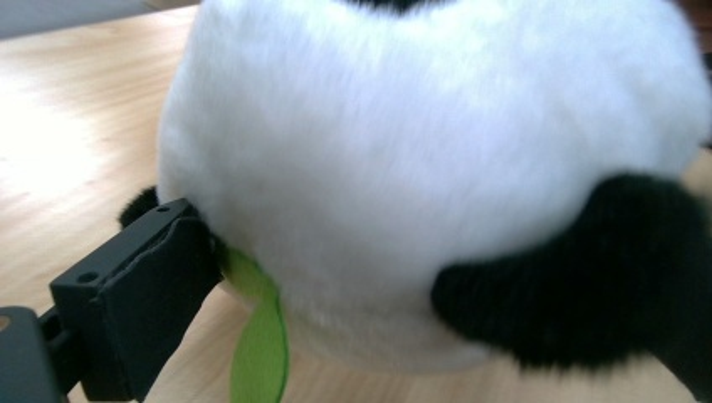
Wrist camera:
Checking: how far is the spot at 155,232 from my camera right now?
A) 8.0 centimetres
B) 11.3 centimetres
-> A) 8.0 centimetres
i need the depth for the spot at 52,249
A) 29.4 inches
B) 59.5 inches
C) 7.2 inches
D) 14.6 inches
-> C) 7.2 inches
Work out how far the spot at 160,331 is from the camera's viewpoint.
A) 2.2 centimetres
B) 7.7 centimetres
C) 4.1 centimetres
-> B) 7.7 centimetres
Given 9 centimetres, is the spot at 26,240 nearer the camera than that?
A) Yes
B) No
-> B) No
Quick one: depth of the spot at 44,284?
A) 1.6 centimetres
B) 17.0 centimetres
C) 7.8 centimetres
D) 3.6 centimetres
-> B) 17.0 centimetres
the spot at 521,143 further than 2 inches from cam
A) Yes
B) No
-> A) Yes
